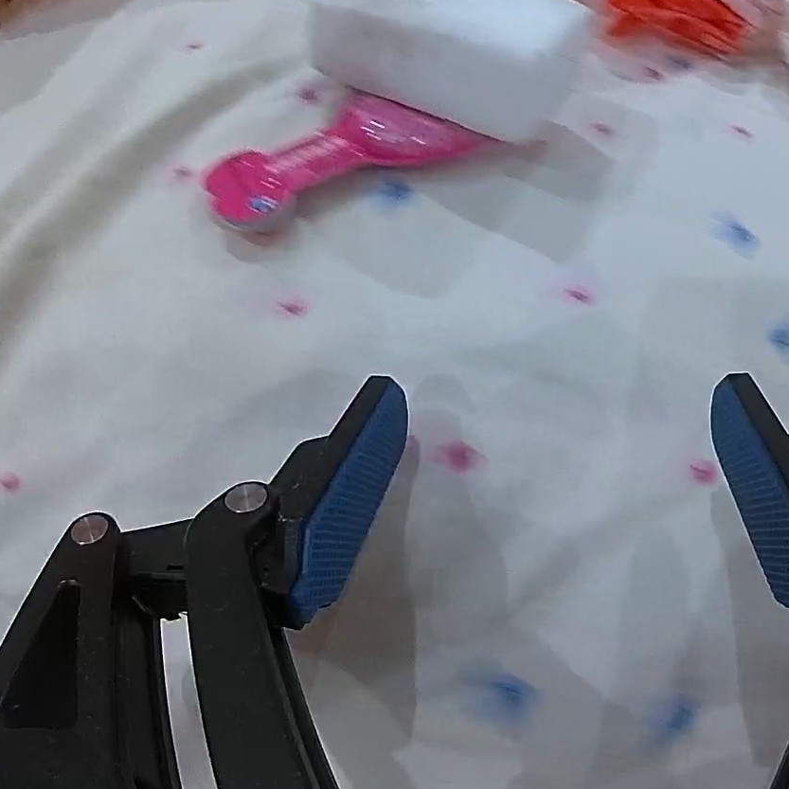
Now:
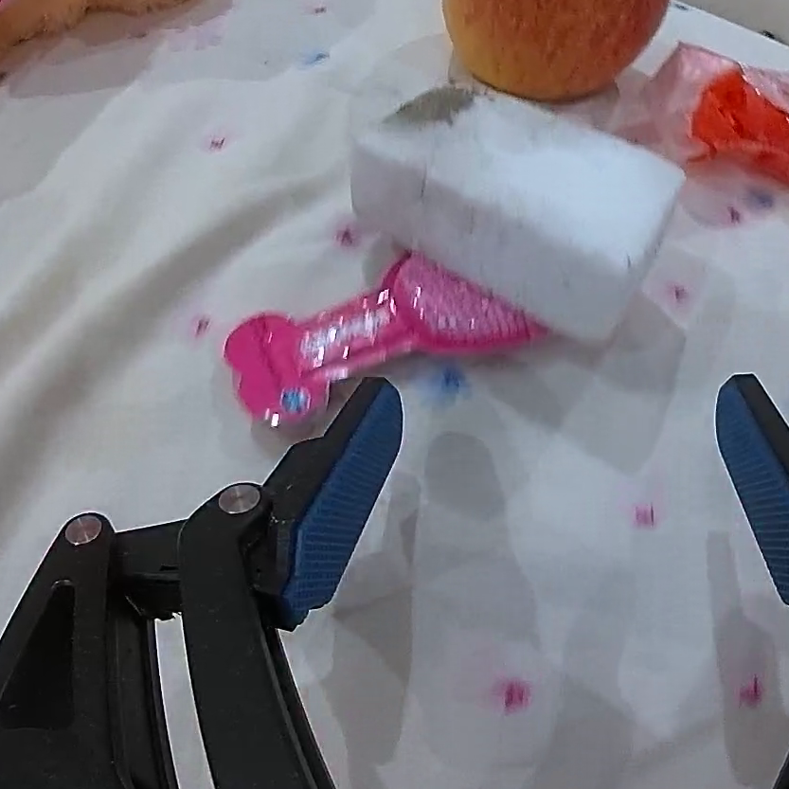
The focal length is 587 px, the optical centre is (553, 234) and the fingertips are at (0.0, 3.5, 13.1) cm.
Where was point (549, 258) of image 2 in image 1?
[473, 67]
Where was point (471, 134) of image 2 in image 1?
out of view
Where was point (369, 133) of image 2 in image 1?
out of view
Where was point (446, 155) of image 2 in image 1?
[386, 2]
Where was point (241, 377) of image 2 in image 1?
[217, 200]
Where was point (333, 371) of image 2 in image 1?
[298, 183]
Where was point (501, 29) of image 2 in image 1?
out of view
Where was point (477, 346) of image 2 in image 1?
[420, 158]
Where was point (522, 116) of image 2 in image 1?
out of view
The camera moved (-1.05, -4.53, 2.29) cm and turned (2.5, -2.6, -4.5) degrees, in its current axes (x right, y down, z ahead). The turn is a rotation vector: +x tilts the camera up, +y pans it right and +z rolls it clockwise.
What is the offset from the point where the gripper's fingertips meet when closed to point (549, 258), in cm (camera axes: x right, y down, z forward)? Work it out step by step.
Same point in image 1: (473, 67)
Lens distortion: small
Corrected for the turn = (473, 67) rotated by (-2.5, 2.6, 4.5) degrees = (513, 90)
Shift in y = 90 − 258 = -168 px
Pixels from centre = 90 − 234 = -144 px
Depth = (focal length × move down − pixels from centre × move ahead) / shift = (587 × (-4.53) − (-144) × 2.29) / (-168) = (-2659.11 − (-329.76)) / (-168) = -2329.35 / (-168) = 13.9 cm
Right of the camera = (x − centre x) × depth / focal length = (549 − 553) × 13.9 / 587 = -0.1 cm
Down from the camera = (y − centre y) × depth / focal length = (258 − 234) × 13.9 / 587 = 0.6 cm
Offset = (right, down, depth) − fingertips = (-0.1, 0.6, 13.9) − (0.0, 3.5, 13.1) = (-0.1, -2.9, 0.8) cm
Between the fingers? no
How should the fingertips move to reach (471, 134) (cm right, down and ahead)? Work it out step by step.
Same point in image 1: out of view, so can't triangulate
Estimated depth ≈ 14.7 cm
Right of the camera = (x − centre x) × depth / focal length = (471 − 553) × 14.7 / 587 = -2.1 cm
Down from the camera = (y − centre y) × depth / focal length = (134 − 234) × 14.7 / 587 = -2.5 cm
Offset = (right, down, depth) − fingertips = (-2.1, -2.5, 14.7) − (0.0, 3.5, 13.1) = (-2.1, -6.0, 1.6) cm
Between the fingers? no
